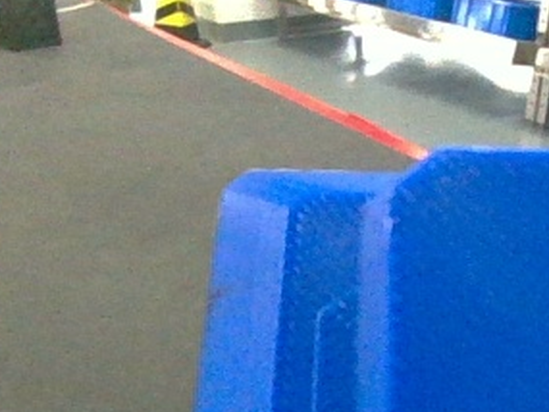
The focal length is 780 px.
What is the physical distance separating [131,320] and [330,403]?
0.486 m

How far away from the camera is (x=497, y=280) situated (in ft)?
0.192

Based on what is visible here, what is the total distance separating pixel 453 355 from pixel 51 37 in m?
1.240

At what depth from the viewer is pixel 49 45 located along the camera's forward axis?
1226 millimetres

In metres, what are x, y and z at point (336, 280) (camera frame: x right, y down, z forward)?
(0.005, 0.006, 0.067)

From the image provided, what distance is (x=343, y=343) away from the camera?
0.064m

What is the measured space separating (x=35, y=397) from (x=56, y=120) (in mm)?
523

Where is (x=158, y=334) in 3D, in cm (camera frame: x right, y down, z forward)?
(-7.5, 8.4, 51.8)

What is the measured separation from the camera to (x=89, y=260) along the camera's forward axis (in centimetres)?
61.7

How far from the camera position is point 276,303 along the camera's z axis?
6.7 centimetres

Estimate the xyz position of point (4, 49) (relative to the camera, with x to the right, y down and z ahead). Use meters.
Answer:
(-0.379, -0.219, 1.214)

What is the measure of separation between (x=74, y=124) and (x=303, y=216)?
0.875 m

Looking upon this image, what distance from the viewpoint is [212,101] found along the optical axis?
38.94 inches

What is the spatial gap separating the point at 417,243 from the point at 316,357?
13mm

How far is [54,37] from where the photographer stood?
1.226 m

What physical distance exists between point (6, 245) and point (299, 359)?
61.8cm

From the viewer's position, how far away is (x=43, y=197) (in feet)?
2.401

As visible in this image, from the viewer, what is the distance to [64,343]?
50.9 centimetres
